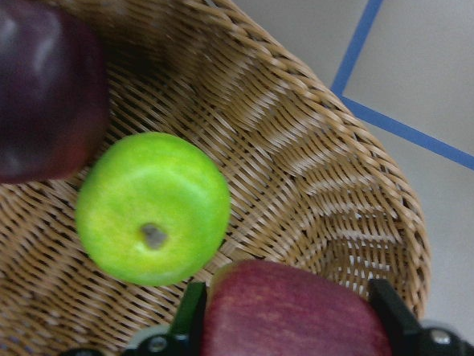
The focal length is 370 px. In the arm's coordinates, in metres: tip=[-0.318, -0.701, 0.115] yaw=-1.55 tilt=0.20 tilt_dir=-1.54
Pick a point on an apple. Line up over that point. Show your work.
Apple: pixel (153, 213)
Where the gripper would land: (286, 297)
Offset right in the picture ≈ -0.056 m
Offset up in the picture ≈ 0.033 m
Picture right, in the arm's axes = (cos(yaw), sin(yaw)) = (cos(-1.55), sin(-1.55)) = (0.021, -1.000)
Picture up, in the arm's axes = (-sin(yaw), cos(yaw)) = (1.000, 0.021)
Move = offset right × picture right + offset up × picture up = -0.056 × (0.021, -1.000) + 0.033 × (1.000, 0.021) = (0.032, 0.057) m
New position = tip + move = (-0.318, -0.701) + (0.032, 0.057) = (-0.286, -0.644) m
Distance to move = √(0.032² + 0.057²) = 0.065 m
Lined up to begin with (within 0.02 m)? 0.065 ≥ 0.02, so no
